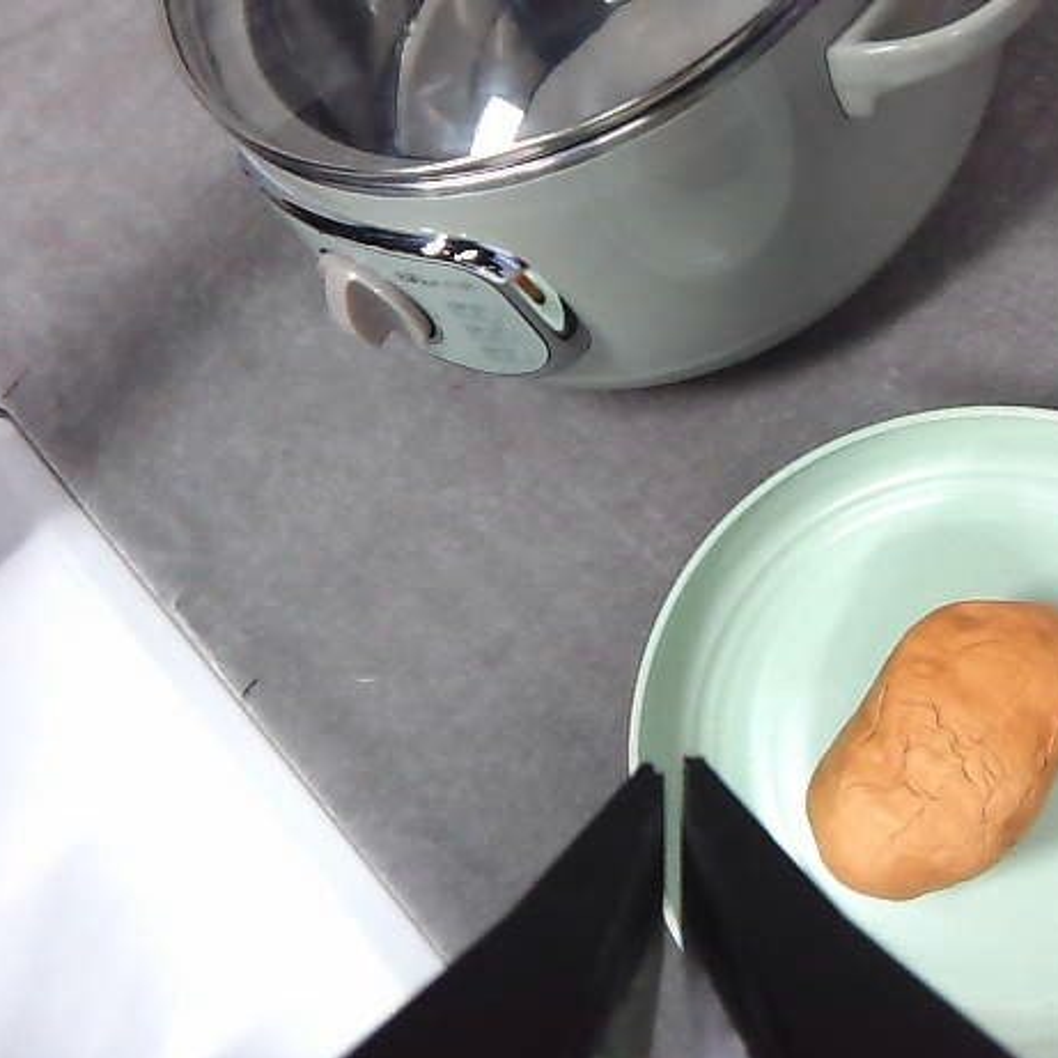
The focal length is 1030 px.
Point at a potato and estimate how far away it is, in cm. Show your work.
Position in the image: (937, 774)
Edges: (860, 890), (1049, 606)
Span in pixels = sqrt((1049 - 860)^2 + (890 - 606)^2) = 341 px
True span: about 8.8 cm
Depth = focal length * true span / span in pixels = 1030 * 8.8 / 341 = 26.6 cm
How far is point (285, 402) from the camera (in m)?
0.44
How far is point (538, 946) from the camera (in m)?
0.08
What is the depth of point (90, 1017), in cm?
38.1
